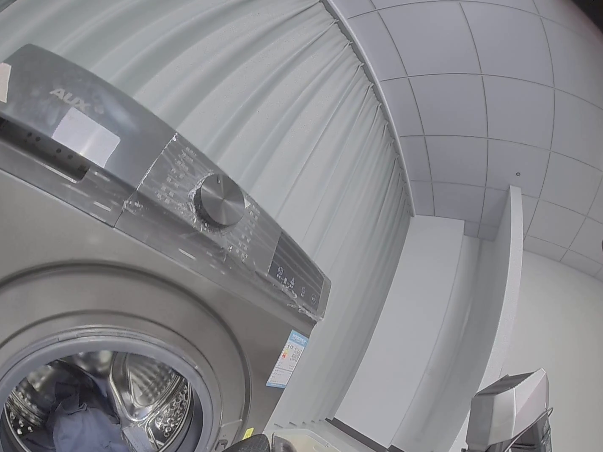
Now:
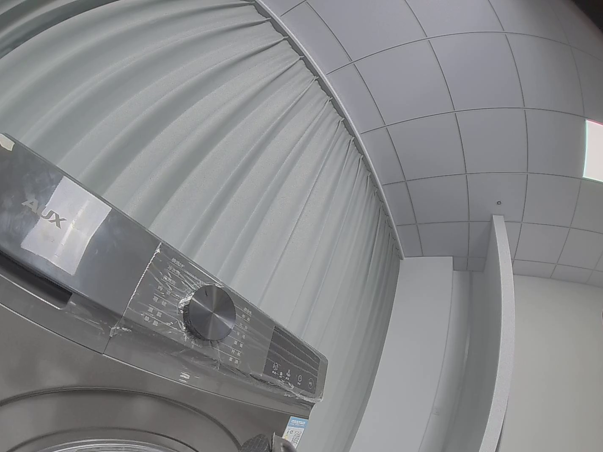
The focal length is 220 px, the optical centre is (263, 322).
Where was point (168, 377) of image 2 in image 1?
[175, 260]
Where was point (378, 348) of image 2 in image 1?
[379, 302]
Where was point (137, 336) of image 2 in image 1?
[148, 213]
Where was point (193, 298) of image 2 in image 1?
[204, 185]
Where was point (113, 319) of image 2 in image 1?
[126, 193]
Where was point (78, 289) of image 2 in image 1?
[95, 161]
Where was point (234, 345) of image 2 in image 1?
[241, 238]
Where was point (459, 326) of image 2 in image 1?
[462, 290]
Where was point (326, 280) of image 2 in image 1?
[333, 224]
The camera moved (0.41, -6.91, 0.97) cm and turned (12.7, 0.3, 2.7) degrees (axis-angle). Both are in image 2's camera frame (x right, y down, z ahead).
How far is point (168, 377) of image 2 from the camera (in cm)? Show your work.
Same point in image 1: (175, 260)
Lens distortion: too large to triangulate
Depth ≈ 21.4 cm
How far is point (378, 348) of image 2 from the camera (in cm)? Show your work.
Same point in image 1: (379, 302)
Lens distortion: too large to triangulate
Depth ≈ 226.0 cm
